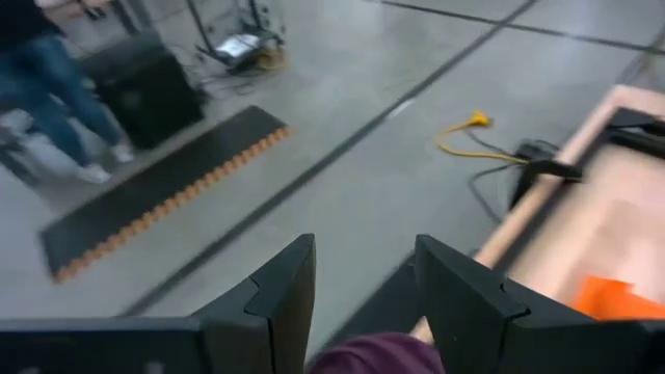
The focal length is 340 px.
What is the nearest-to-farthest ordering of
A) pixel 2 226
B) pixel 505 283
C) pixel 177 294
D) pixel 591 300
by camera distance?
pixel 505 283 → pixel 591 300 → pixel 177 294 → pixel 2 226

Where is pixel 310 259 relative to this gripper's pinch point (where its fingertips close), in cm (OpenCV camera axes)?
(-1.7, -0.1, -2.0)

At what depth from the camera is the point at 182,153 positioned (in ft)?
7.917

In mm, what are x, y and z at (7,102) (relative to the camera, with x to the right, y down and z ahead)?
(-1651, -444, 1681)

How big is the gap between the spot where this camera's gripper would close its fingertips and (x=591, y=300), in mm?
390

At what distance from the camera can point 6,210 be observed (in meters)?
2.292

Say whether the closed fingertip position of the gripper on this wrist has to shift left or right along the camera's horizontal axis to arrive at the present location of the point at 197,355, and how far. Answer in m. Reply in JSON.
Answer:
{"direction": "left", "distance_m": 0.025}

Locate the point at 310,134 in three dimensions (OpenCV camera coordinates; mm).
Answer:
(-169, -374, 2258)

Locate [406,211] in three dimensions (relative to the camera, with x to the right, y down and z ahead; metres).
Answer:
(0.334, 0.098, 1.576)

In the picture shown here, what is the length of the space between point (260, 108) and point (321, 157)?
91.4cm

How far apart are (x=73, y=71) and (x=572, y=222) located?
2327mm

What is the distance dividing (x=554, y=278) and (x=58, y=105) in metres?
2.386

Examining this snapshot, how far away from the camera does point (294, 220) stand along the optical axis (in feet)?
5.550

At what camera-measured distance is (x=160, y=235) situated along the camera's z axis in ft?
6.121

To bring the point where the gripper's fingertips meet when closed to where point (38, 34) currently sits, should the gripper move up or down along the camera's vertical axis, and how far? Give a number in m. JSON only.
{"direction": "up", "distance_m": 0.799}

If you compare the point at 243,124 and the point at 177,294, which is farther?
the point at 243,124

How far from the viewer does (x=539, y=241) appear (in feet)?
1.491

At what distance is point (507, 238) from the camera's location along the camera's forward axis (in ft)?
1.487

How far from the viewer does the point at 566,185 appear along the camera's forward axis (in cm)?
49.0

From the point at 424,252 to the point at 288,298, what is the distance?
1.73 inches

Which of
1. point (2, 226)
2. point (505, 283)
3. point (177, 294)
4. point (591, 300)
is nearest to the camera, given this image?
point (505, 283)

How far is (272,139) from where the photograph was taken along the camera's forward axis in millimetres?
2309

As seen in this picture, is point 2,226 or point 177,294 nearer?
point 177,294

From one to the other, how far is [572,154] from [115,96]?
7.648 feet

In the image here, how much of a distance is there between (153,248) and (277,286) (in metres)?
2.010

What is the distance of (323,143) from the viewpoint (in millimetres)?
2145

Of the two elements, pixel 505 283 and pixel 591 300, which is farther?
pixel 591 300
